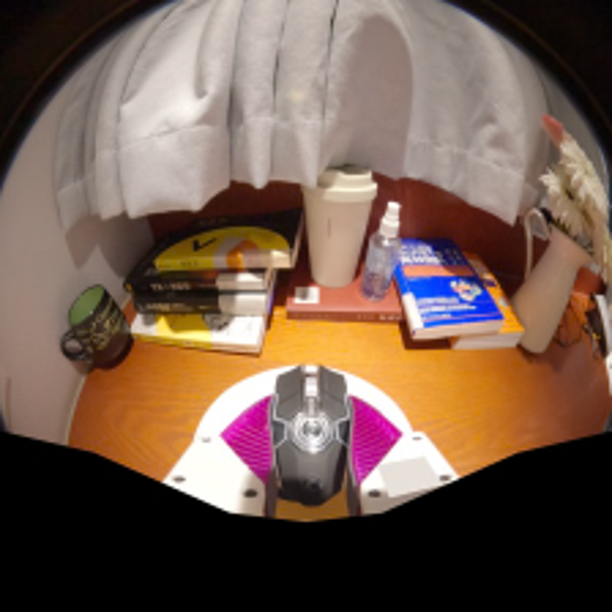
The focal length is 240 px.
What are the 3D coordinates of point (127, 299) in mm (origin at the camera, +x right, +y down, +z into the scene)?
(-346, -12, 364)

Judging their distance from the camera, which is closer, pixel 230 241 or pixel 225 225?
pixel 230 241

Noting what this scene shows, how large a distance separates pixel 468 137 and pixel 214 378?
0.457 metres

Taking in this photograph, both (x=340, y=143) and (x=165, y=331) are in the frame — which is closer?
(x=340, y=143)

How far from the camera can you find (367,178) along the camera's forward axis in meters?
0.242

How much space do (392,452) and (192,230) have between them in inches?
16.17

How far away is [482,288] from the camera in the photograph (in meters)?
0.292

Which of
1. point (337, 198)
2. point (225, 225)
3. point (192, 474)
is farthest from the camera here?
point (225, 225)

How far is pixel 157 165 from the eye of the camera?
0.432 ft

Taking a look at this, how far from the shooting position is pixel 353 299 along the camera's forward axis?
0.330 m

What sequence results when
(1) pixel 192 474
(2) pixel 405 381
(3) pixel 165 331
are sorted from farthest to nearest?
(3) pixel 165 331, (2) pixel 405 381, (1) pixel 192 474

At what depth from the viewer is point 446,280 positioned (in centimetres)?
31.4

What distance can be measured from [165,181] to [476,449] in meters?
0.406

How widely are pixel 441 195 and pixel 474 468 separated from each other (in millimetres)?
420

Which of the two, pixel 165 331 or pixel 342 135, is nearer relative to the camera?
pixel 342 135

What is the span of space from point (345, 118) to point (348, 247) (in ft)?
0.530

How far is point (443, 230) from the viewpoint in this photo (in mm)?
387

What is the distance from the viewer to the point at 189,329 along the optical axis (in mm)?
291

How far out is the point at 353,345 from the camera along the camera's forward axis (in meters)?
0.303

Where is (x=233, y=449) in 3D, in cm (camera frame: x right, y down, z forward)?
(-3.1, 6.2, 8.6)

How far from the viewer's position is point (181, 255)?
0.299m

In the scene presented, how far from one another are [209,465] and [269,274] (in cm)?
24.1

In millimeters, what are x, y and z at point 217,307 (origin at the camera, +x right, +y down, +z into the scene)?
(-115, 3, 294)
